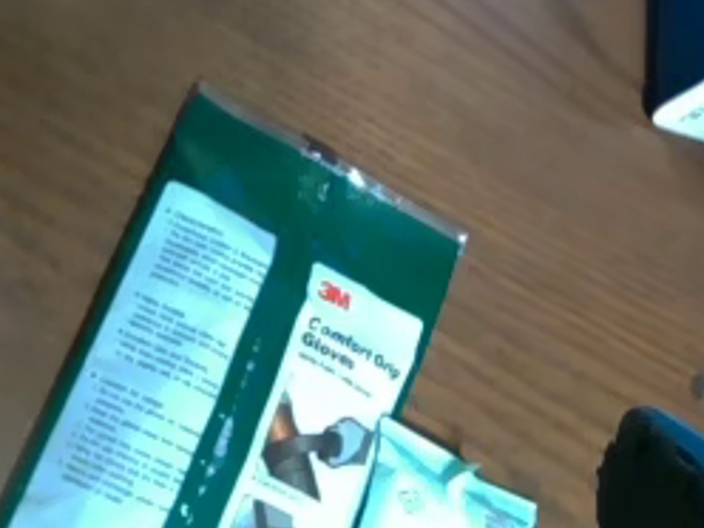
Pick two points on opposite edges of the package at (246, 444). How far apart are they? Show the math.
Real span ≈ 13.0 cm
Endpoints: (67, 361), (361, 497)
Span in the image = √((361 - 67)² + (497 - 361)²) = 324 px
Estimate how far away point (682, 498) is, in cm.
7.7
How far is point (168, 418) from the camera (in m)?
0.343
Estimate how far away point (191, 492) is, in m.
0.338
